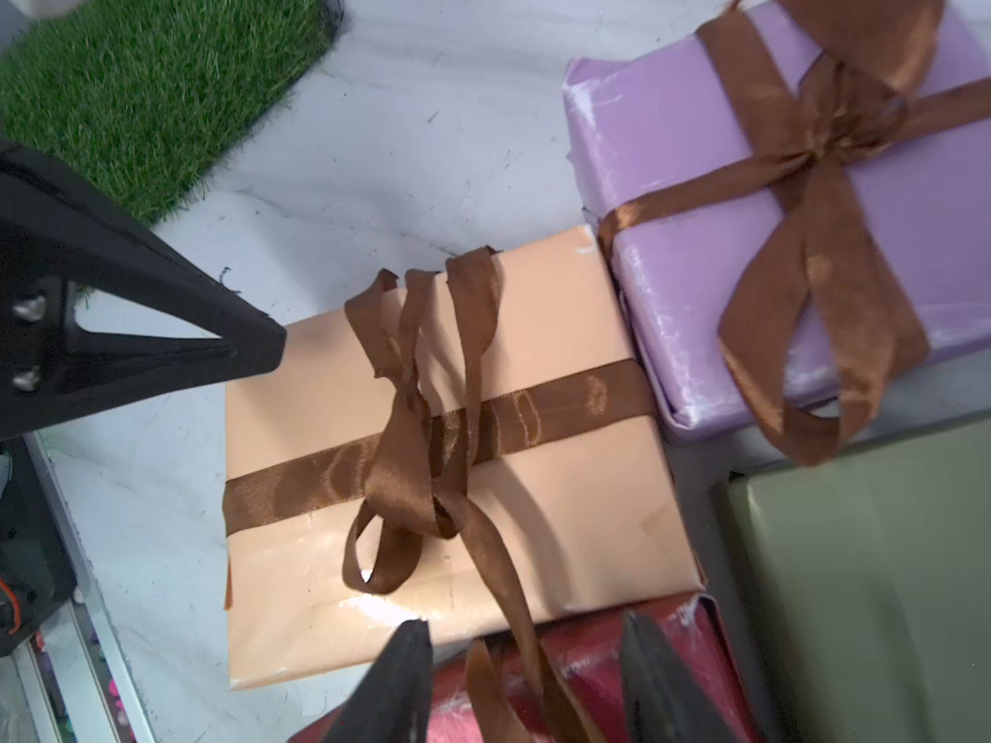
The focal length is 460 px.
Query: Would a gripper nudging the lilac box at (x=989, y=235) straight to the image's closest side edge push it left or right?
Result: Right
Query: In this photo, which edge of the brown ribbon bow at (x=870, y=19) faces toward the tied brown bow at (x=415, y=484): left or right?
Result: Left
Query: Which direction, right or left in the image, do you nudge the tied brown bow at (x=415, y=484) to move it farther from the brown ribbon bow at (x=870, y=19)?
Result: Left
